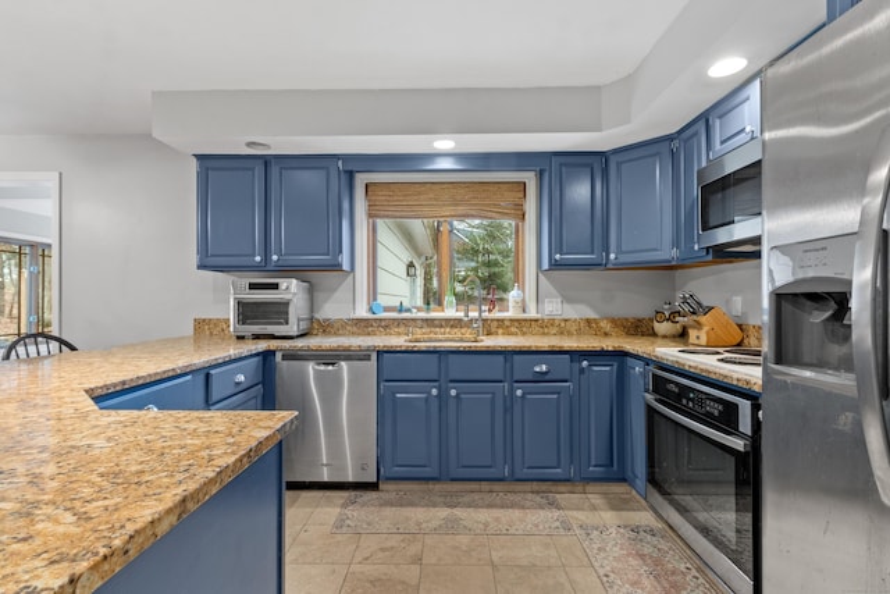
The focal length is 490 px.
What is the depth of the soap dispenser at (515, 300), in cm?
351.4
